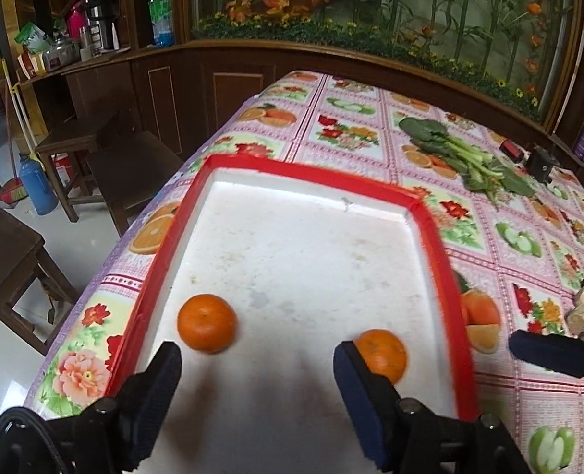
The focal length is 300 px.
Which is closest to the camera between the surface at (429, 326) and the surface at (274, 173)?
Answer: surface at (429, 326)
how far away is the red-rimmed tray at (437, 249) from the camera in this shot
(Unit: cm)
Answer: 22.2
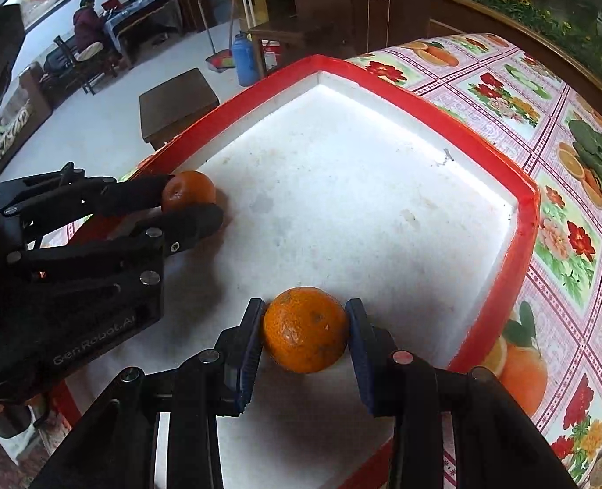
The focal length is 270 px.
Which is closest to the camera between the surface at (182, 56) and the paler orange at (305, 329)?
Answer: paler orange at (305, 329)
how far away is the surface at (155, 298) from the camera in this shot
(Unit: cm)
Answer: 7.6
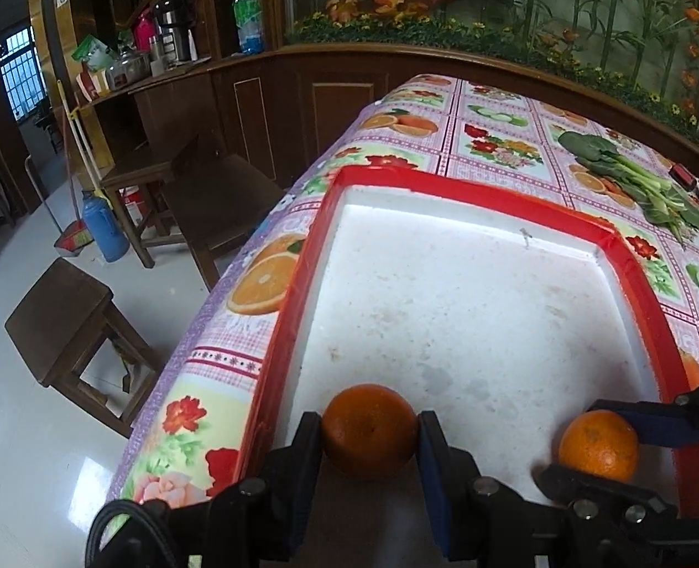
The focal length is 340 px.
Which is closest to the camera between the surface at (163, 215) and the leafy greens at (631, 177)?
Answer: leafy greens at (631, 177)
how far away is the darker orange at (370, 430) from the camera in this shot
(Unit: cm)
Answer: 9.9
